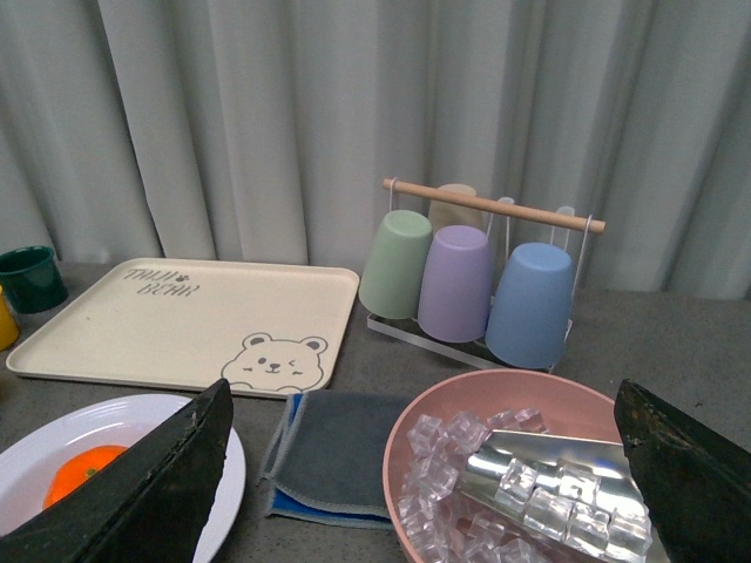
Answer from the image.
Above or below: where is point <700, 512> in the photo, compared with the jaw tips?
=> Below.
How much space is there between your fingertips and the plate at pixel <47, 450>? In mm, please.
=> 442 millimetres.
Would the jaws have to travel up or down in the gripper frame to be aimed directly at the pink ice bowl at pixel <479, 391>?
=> Down.
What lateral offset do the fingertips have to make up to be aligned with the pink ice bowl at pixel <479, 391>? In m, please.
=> 0.076 metres right.
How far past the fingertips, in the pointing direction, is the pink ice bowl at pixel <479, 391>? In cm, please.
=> 21.3 centimetres.
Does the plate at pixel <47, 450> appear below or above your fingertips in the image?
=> Below.
